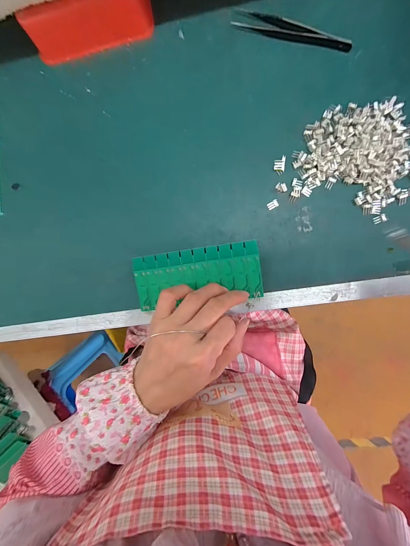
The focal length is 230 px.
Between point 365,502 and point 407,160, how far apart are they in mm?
307

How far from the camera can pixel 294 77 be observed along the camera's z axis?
0.236 m

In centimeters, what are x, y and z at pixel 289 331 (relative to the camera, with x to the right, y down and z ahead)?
(14.1, 9.7, 38.9)

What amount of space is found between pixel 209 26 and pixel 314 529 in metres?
0.443

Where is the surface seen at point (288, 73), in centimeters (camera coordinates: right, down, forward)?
(8.5, -20.3, 23.6)

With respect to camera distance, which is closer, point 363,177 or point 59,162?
point 363,177

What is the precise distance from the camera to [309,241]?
25.3 cm

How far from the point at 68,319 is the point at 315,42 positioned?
0.400 metres

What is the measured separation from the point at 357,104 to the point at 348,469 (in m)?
0.451

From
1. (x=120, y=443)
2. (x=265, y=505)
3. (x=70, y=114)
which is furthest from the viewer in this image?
(x=70, y=114)

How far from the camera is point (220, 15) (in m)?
0.233

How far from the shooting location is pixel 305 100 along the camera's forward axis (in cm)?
23.6

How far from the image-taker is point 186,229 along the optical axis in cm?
27.9

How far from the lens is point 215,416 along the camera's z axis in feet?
0.792

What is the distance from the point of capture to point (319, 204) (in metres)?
0.246

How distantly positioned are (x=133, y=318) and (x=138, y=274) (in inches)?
2.16

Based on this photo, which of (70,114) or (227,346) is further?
(70,114)

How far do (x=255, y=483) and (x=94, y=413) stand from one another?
0.494 ft

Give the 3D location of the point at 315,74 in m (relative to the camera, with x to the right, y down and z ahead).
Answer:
(0.111, -0.199, 0.233)

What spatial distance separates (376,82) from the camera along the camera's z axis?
0.743 feet

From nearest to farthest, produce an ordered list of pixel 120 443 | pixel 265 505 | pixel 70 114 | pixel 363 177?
1. pixel 265 505
2. pixel 120 443
3. pixel 363 177
4. pixel 70 114

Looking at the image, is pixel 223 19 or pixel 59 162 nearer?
pixel 223 19

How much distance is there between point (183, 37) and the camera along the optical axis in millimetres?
241
